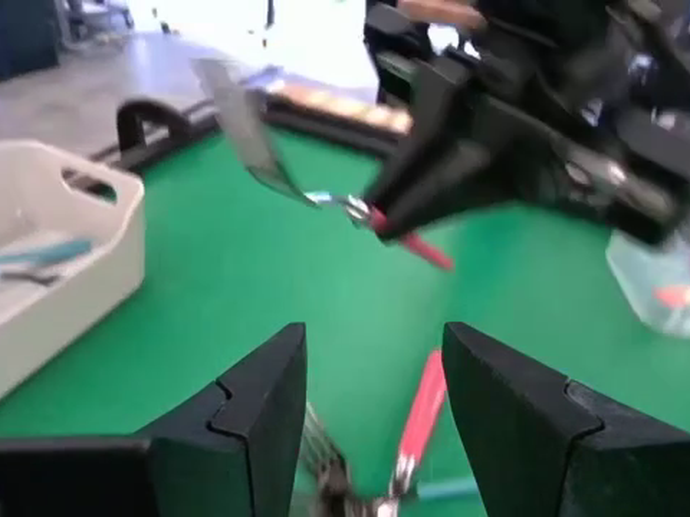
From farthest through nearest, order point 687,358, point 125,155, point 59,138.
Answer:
point 59,138
point 125,155
point 687,358

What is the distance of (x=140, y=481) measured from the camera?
0.035 m

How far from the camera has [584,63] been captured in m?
0.195

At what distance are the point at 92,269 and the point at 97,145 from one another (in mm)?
2335

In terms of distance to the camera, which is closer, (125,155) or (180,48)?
(125,155)

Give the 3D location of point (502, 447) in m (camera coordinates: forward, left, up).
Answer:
(0.078, -0.026, -0.032)

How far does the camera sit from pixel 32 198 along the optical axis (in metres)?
0.384

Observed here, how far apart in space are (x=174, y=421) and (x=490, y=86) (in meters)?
0.201

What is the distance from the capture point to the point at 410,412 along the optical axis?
0.304 metres

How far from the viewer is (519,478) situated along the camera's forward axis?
7.3 centimetres

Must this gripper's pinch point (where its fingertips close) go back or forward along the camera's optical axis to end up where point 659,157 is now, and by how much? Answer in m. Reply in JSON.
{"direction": "forward", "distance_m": 0.052}

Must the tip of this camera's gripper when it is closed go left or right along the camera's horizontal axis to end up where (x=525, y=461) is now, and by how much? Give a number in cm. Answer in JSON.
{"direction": "right", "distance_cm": 2.0}

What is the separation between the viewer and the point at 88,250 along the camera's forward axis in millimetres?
380

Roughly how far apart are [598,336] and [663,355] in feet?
0.167

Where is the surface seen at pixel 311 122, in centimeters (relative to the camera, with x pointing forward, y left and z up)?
(63.4, 4.7, 18.5)

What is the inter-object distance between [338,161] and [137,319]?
32.3 centimetres

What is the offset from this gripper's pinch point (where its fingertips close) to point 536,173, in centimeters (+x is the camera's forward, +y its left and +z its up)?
(9.3, -7.5, 5.7)

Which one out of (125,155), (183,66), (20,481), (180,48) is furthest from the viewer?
(180,48)

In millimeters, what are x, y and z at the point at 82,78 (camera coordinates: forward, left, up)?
(2984, 1714, 1178)

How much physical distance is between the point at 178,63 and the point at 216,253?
11.571 feet

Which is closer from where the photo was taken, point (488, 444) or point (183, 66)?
point (488, 444)

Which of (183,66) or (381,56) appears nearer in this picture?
(381,56)

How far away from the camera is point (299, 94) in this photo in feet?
2.363

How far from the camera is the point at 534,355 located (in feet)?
1.176

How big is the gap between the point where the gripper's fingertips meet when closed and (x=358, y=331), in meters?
0.250

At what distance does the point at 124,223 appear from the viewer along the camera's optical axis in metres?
0.319

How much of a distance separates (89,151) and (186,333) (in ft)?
7.543
